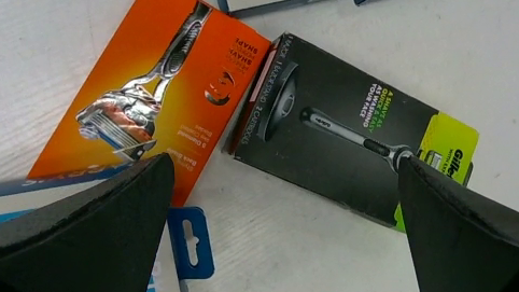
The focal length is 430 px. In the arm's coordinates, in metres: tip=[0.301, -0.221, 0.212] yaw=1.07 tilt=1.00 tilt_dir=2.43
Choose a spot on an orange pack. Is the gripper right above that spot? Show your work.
Orange pack: pixel (166, 85)
Going straight down, the gripper lands at: (230, 154)
Offset right in the picture ~ -0.043 m
Offset up in the picture ~ 0.049 m
Picture right, in the arm's axes = (cos(yaw), sin(yaw)) = (cos(1.07), sin(1.07)) = (0.480, 0.877)
Picture up, in the arm's axes = (-sin(yaw), cos(yaw)) = (-0.877, 0.480)
Move = offset right * picture right + offset up * picture up = -0.043 * (0.480, 0.877) + 0.049 * (-0.877, 0.480) = (-0.064, -0.014) m
Target = tip + move = (0.301, -0.221) + (-0.064, -0.014) = (0.237, -0.235) m
Length of the move = sqrt((-0.064)**2 + (-0.014)**2) = 0.066 m
Lined up (within 0.02 m)? 0.066 >= 0.02, so no
